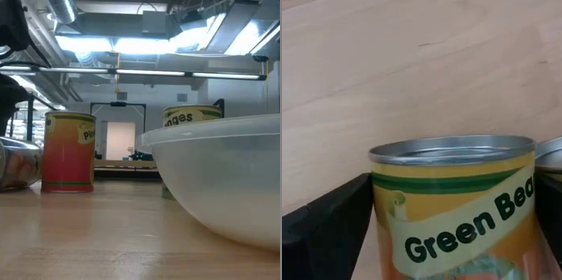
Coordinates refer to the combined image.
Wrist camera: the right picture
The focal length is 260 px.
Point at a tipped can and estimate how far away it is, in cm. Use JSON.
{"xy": [454, 204], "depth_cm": 7.6}
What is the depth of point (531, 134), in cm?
14.1
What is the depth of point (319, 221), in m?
0.065
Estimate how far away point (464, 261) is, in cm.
7.7
